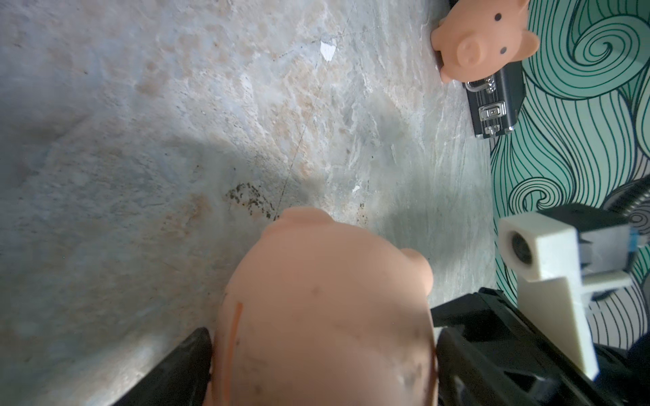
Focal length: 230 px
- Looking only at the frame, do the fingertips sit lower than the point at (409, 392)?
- No.
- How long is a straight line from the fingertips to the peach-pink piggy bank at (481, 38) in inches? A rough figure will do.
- About 15 inches.
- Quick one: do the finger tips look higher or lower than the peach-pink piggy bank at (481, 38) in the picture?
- Lower.
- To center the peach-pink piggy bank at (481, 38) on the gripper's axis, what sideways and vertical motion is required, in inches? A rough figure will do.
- Right by 8 inches, then up by 5 inches.
